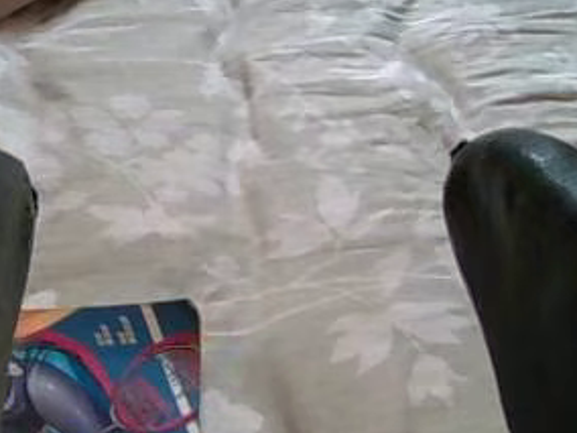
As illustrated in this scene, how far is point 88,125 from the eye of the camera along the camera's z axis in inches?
20.80

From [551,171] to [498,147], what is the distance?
10 millimetres

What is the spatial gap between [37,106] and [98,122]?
47 millimetres

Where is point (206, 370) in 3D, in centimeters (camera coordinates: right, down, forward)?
(-4.0, 7.3, 37.7)

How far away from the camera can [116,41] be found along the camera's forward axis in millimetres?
615

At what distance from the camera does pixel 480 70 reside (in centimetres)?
60.2

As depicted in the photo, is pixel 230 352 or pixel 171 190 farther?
pixel 171 190

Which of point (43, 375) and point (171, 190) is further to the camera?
point (171, 190)

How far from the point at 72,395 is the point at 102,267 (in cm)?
9.5

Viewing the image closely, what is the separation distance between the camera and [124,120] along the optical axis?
1.754 feet

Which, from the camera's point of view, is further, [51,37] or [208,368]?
[51,37]

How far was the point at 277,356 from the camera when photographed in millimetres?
386

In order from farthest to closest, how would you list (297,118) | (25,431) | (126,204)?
(297,118) → (126,204) → (25,431)

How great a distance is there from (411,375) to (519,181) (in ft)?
1.014

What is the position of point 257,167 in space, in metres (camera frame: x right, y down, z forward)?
(-0.021, -0.029, 0.503)

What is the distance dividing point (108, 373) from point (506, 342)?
0.292m

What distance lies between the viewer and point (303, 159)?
0.512 metres

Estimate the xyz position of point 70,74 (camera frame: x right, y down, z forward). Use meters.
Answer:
(-0.156, -0.100, 0.575)

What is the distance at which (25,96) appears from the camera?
0.551 m

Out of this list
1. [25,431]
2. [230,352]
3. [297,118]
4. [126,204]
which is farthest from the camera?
[297,118]

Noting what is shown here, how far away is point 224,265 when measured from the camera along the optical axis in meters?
0.434

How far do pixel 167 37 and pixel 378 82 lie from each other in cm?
16.4

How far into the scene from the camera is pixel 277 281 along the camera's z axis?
42.7cm
